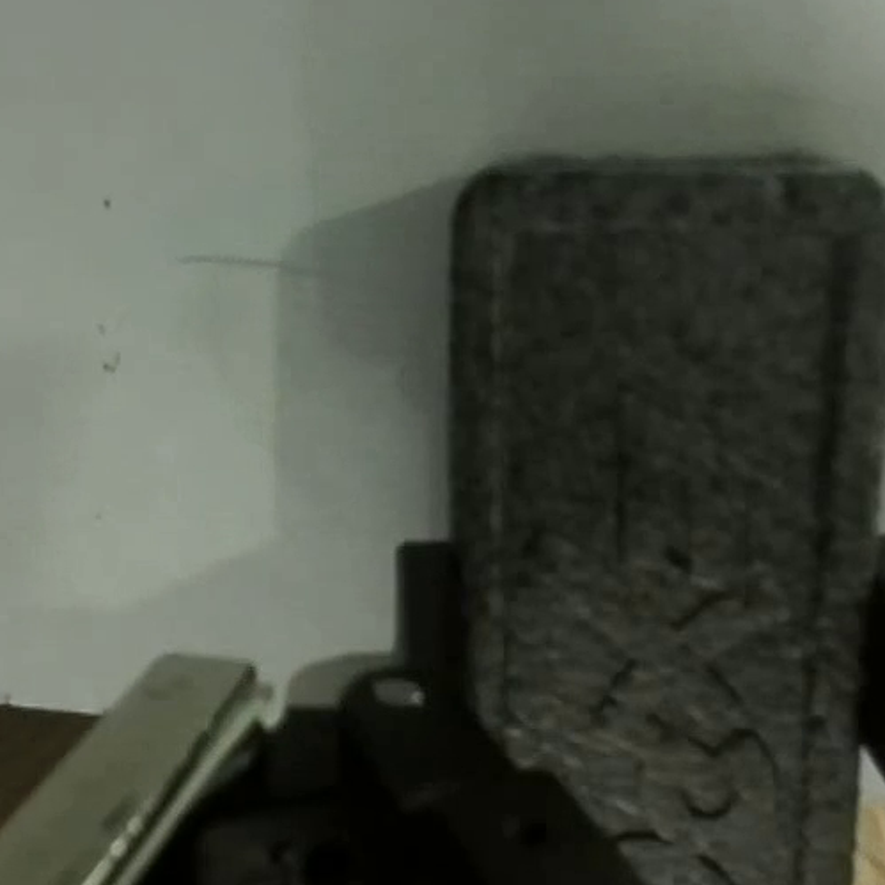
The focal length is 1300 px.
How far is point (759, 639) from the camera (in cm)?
14.6
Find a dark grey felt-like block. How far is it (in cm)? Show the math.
Position in the image: (673, 321)
Endpoints: (452, 524), (874, 528)
Apparent span = sqrt((874 - 452)**2 + (528 - 524)**2) = 422 px
Physical span ~ 4.7 cm
Distance = focal length * physical span / apparent span = 1300 * 4.7 / 422 = 14.5 cm
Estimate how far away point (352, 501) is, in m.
0.185
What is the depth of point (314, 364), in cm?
18.2
